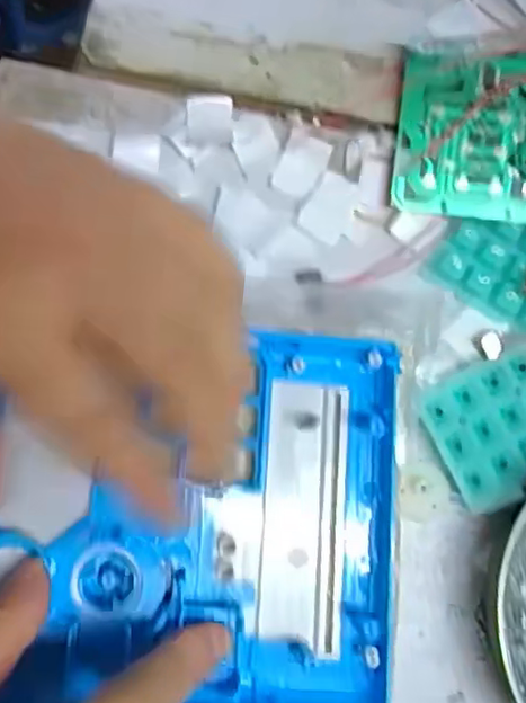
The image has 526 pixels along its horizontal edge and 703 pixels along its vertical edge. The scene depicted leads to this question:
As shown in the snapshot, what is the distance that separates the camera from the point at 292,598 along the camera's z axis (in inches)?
10.36

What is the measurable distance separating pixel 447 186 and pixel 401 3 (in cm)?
9.2

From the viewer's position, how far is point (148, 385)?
0.20 meters

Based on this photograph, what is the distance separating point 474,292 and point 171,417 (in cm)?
16.7

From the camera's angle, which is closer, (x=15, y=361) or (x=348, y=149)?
(x=15, y=361)

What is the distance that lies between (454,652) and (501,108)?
22.5 cm

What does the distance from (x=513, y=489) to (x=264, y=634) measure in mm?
115

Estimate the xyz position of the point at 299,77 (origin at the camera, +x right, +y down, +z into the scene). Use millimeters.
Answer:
(16, -121, 302)

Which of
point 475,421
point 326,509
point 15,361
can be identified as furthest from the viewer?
point 475,421

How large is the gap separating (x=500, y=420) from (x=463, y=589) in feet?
0.23

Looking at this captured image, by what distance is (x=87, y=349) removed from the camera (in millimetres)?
186

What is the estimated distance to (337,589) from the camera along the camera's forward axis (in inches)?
10.47

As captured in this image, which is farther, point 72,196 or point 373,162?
point 373,162

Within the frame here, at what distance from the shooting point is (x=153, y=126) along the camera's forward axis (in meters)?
0.30

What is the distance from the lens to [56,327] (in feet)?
0.60

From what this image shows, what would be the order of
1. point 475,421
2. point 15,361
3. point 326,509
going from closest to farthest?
point 15,361 < point 326,509 < point 475,421

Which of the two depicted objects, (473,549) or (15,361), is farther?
(473,549)

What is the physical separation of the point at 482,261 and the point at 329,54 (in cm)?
11.3

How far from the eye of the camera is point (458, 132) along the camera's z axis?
300mm

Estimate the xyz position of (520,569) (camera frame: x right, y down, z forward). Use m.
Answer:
(0.099, 0.083, 0.287)

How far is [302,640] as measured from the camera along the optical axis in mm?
259

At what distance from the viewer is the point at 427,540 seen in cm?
30.0

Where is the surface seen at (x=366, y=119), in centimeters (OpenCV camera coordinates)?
(4.6, -10.2, 30.6)
